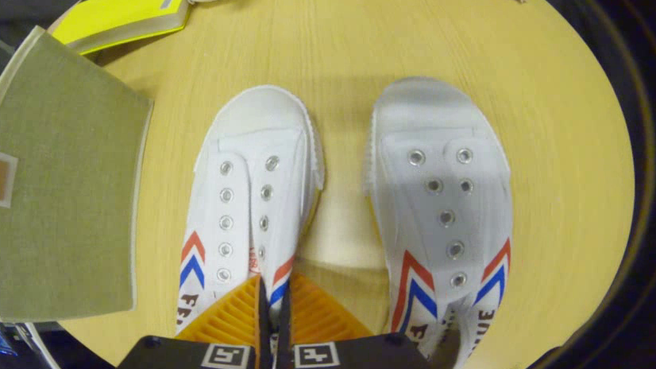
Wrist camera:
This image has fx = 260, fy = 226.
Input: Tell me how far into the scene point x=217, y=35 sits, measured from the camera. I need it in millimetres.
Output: 230
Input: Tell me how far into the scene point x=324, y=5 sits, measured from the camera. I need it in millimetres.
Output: 219
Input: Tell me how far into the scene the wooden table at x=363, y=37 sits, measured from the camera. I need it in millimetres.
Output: 206
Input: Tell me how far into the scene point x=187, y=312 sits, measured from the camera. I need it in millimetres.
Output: 114
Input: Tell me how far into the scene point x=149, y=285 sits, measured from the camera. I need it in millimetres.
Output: 182
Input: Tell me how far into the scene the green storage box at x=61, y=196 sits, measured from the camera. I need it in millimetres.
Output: 113
